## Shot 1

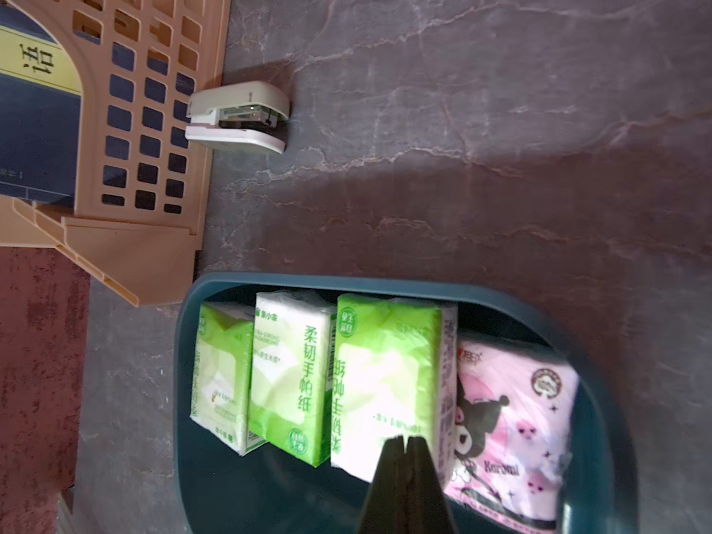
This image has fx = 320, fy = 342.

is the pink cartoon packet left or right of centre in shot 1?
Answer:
right
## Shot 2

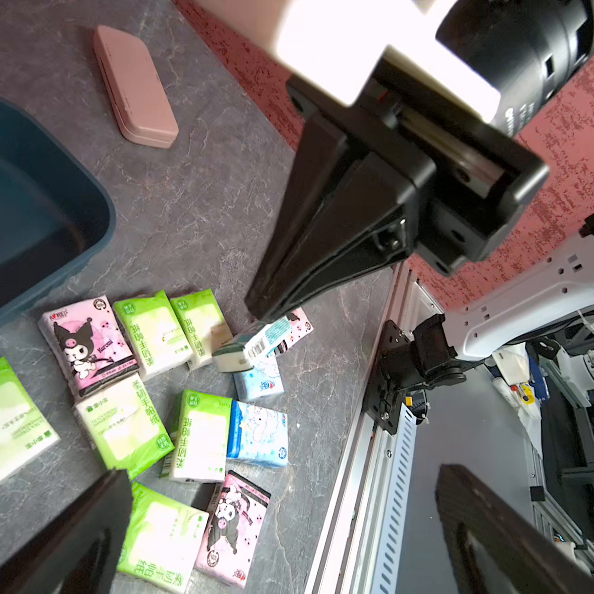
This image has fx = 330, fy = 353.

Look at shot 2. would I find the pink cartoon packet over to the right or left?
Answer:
left
